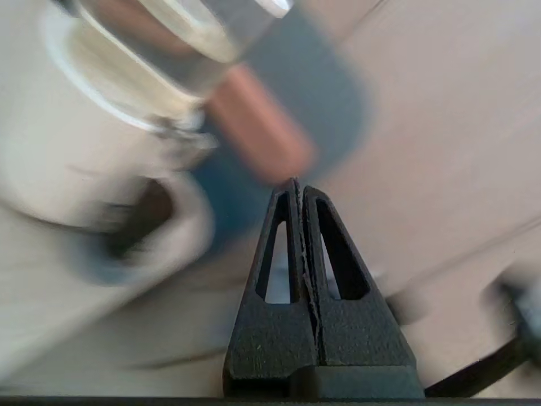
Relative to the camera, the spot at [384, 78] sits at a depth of 1.30 m.
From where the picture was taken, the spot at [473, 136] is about 1.24 m away.
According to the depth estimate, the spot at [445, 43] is 1.20 m from the camera.
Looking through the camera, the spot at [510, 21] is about 1.12 m away.
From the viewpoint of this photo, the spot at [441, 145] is 1.29 m away.
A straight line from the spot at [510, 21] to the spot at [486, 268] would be 0.82 m long.
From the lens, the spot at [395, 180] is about 1.38 m away.
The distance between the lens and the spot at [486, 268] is 1.35 m.
